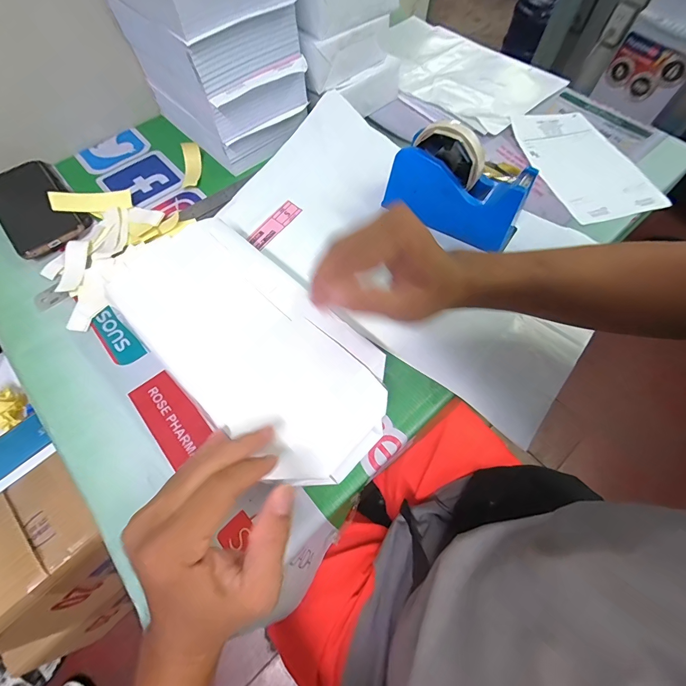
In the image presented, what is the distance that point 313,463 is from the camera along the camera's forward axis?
0.276 metres

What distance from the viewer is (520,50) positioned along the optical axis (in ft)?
5.040

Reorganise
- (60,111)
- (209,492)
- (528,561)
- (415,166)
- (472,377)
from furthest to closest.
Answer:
1. (60,111)
2. (415,166)
3. (472,377)
4. (528,561)
5. (209,492)

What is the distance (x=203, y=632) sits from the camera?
197mm

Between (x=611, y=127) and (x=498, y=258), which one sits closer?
(x=498, y=258)

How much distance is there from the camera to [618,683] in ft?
0.589

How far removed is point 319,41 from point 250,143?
0.147 metres

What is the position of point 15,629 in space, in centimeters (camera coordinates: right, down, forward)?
(-41.9, 36.7, 45.6)

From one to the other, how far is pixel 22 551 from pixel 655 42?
78.77 inches

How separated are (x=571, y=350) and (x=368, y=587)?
352 millimetres

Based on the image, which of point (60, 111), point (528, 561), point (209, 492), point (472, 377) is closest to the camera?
point (209, 492)

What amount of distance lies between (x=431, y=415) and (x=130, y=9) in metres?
0.548

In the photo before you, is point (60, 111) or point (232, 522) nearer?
point (232, 522)

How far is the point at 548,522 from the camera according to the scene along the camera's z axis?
12.22 inches

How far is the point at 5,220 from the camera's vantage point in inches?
17.29

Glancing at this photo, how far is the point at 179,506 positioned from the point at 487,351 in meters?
0.306

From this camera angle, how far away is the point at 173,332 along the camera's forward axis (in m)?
0.320

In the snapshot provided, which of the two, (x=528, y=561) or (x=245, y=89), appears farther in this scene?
(x=245, y=89)

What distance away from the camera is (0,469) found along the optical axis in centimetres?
43.9

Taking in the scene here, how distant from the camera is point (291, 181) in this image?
1.530ft

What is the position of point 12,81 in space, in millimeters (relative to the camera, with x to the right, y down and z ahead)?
(-433, -343, 468)

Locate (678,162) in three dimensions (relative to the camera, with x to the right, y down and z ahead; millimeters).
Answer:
(518, -279, 551)

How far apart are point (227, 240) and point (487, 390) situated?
0.991 feet
